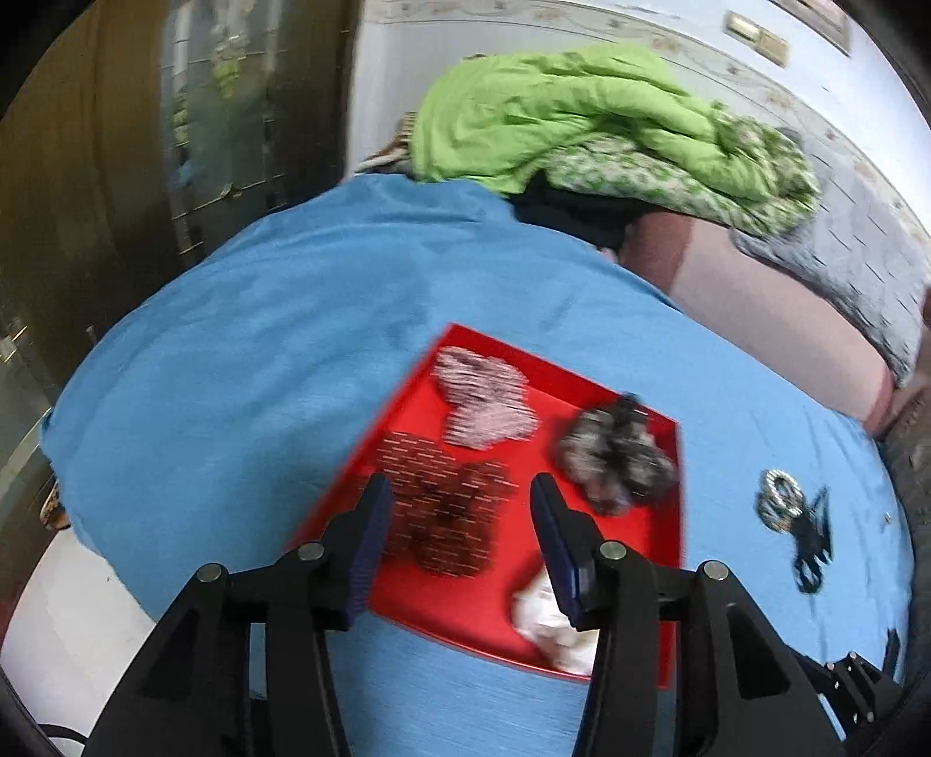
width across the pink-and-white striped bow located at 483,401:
2.7 inches.
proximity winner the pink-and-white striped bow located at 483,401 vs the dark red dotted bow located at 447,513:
The dark red dotted bow.
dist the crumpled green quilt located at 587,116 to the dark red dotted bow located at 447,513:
27.4 inches.
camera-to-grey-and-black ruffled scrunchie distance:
9.3 inches.
